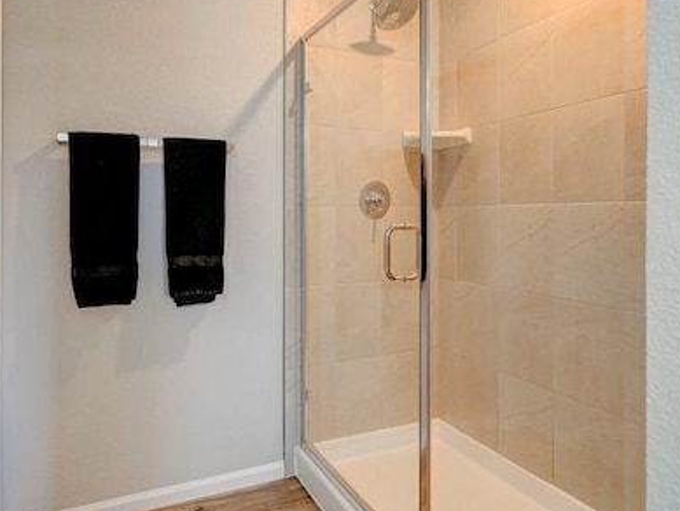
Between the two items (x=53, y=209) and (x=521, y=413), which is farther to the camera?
(x=521, y=413)

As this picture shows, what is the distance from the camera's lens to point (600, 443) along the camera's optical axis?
1.68m

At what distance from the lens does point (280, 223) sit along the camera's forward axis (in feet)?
6.03

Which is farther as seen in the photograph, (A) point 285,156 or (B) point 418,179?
(A) point 285,156

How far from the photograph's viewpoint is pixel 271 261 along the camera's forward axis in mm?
1826

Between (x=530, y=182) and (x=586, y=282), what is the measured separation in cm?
41

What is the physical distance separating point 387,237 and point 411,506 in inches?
37.6

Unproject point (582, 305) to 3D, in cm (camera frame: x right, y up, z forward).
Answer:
(81, -17, 170)

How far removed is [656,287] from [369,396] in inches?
64.0

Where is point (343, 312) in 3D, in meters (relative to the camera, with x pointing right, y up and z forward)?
(-0.01, -0.25, 1.95)

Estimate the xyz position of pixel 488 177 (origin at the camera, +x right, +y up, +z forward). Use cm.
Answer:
(60, 34, 197)

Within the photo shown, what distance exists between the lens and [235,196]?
1718 mm

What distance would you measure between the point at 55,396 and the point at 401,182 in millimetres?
1529

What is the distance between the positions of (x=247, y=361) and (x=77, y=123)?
1.14 m

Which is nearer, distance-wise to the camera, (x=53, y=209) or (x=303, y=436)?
(x=53, y=209)

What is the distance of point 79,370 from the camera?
142cm

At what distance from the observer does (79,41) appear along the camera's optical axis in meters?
1.35

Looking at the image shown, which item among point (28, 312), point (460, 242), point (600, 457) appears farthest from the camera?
point (460, 242)

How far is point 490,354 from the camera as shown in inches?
80.0

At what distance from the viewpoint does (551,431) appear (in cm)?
182

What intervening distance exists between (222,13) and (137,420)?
1641mm

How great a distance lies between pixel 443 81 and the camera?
202cm

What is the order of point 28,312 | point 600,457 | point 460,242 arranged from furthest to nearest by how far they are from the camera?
point 460,242 > point 600,457 > point 28,312
